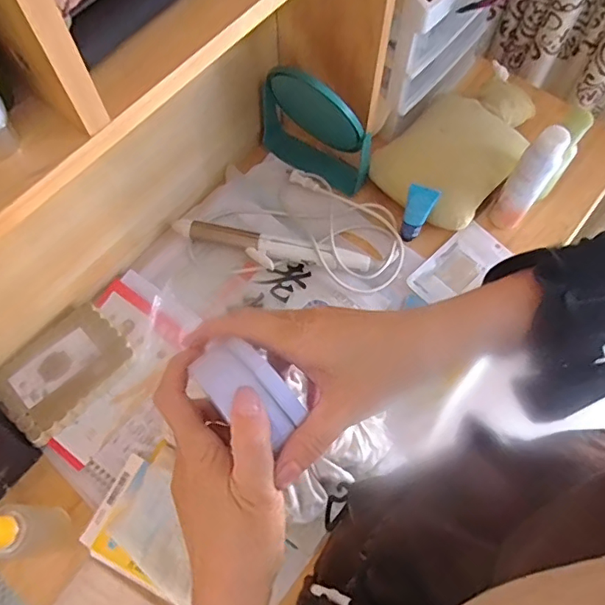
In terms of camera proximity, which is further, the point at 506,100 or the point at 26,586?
the point at 506,100

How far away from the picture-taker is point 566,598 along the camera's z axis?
169 mm

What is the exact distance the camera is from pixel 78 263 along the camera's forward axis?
629mm

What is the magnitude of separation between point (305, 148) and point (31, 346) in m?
0.47

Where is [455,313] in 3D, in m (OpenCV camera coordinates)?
(0.083, 0.006, 0.284)

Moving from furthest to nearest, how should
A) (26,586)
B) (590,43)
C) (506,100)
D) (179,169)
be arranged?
(590,43) > (506,100) > (179,169) > (26,586)

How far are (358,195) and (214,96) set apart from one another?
0.23 m

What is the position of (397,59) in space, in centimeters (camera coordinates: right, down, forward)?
(12.2, -31.2, 67.4)

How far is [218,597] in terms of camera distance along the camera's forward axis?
255mm

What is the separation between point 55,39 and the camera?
27.0 cm

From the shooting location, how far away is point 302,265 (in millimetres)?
708

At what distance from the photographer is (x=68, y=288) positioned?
2.074 ft

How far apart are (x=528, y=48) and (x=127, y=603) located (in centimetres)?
101.2

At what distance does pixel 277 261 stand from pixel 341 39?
279 millimetres

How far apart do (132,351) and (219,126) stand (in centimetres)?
31.4

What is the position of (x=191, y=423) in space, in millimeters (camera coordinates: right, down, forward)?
(-60, 66, 286)

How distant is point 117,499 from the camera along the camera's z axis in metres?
0.57

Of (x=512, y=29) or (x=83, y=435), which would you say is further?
(x=512, y=29)

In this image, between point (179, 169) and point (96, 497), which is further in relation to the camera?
point (179, 169)

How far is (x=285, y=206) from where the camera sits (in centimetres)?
75.0

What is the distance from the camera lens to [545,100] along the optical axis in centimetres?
75.9

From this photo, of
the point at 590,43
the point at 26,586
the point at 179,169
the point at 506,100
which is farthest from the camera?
the point at 590,43

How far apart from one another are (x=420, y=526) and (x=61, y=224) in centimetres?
48.3
